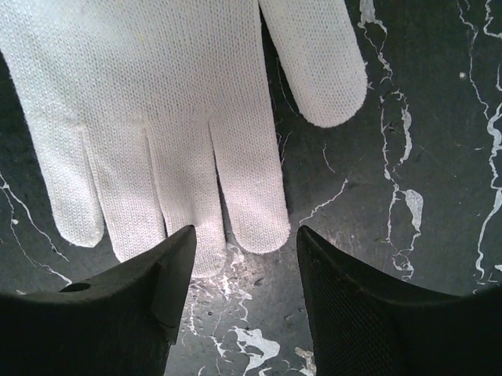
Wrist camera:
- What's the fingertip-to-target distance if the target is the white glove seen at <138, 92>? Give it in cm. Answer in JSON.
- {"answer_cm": 7.8}
